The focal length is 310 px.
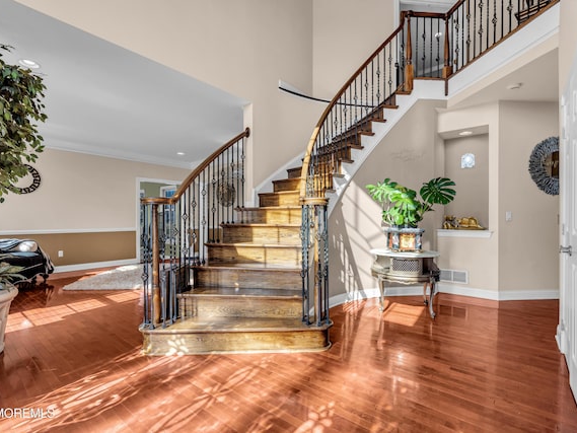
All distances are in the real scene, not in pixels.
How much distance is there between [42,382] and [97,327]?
3.42 ft

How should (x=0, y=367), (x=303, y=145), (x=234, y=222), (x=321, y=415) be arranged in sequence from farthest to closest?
(x=303, y=145), (x=234, y=222), (x=0, y=367), (x=321, y=415)

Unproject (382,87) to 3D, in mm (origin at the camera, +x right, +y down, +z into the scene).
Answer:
(1671, -2298, 5522)

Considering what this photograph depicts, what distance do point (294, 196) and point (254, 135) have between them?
96 cm

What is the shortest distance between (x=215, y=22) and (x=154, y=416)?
12.2 feet

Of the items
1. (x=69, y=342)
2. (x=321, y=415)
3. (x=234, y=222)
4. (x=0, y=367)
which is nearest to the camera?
(x=321, y=415)

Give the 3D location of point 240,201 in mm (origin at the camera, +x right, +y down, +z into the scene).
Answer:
(-961, -304, 6070)

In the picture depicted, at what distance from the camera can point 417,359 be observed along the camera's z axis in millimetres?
2338

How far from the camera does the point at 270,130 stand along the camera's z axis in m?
4.21

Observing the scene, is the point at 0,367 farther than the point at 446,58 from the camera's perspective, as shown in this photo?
No

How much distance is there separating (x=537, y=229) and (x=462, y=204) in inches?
37.9

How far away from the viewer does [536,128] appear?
401 cm

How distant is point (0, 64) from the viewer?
6.84 feet

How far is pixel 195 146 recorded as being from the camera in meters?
6.32

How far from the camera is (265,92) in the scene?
4120 mm

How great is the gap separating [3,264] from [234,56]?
312 centimetres

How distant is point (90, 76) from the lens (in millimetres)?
3074

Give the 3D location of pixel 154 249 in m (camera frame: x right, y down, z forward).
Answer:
(-1.11, 0.28, 2.48)

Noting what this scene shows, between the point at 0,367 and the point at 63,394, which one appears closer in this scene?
the point at 63,394

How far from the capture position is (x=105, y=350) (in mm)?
2458

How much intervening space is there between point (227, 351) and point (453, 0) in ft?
22.2

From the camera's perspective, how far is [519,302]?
3876 mm

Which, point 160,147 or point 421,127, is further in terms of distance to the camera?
point 160,147
